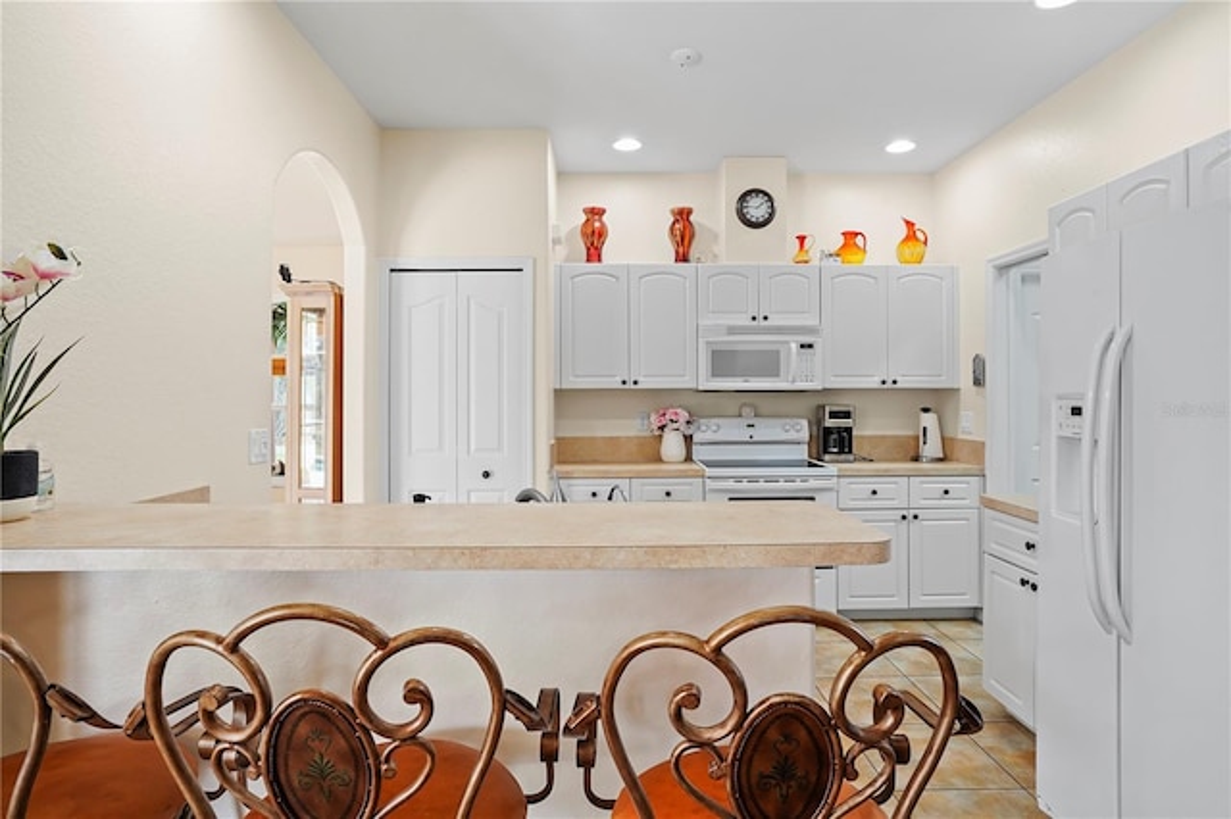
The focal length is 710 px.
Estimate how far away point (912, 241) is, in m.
4.504
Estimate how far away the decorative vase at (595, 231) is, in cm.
448.4
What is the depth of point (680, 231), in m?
4.512
